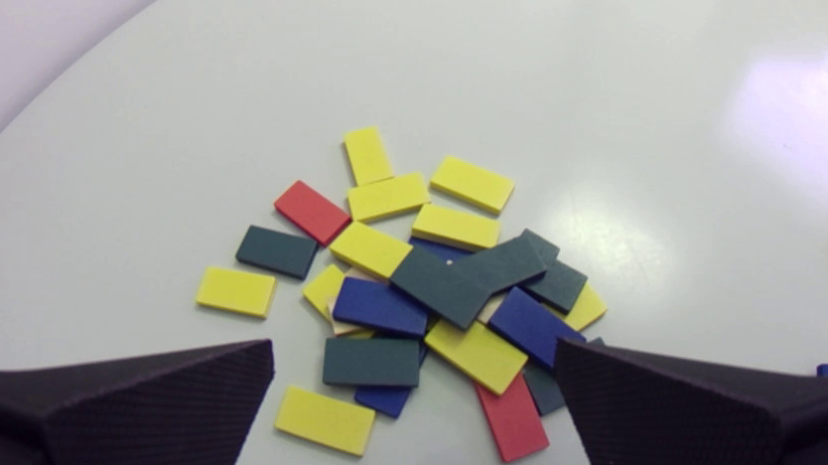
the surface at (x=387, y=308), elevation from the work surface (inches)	0.6
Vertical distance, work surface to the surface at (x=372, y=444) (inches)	0.0
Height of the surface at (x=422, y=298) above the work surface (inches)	0.8
